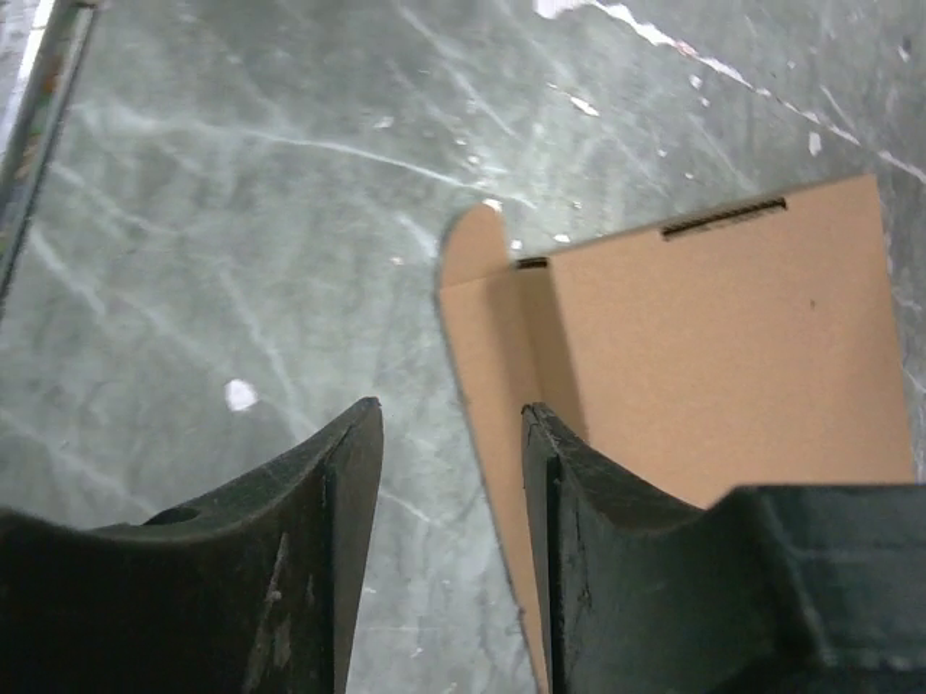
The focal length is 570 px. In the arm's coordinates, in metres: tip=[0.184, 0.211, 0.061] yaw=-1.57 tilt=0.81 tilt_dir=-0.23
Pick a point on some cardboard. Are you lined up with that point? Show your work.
Cardboard: pixel (715, 347)
Going straight down, the gripper lands at: (428, 375)
Gap right in the picture ≈ 0.093 m
Gap up in the picture ≈ 0.012 m
Picture right, in the arm's axes = (cos(yaw), sin(yaw)) = (cos(-1.57), sin(-1.57)) = (0.001, -1.000)
Picture up, in the arm's axes = (-sin(yaw), cos(yaw)) = (1.000, 0.001)
Move = gap right × picture right + gap up × picture up = 0.093 × (0.001, -1.000) + 0.012 × (1.000, 0.001) = (0.012, -0.093) m
New position = tip + move = (0.184, 0.211) + (0.012, -0.093) = (0.196, 0.118) m
Distance to move = √(0.012² + (-0.093)²) = 0.094 m
Lined up (within 0.02 m)? 0.094 ≥ 0.02, so no
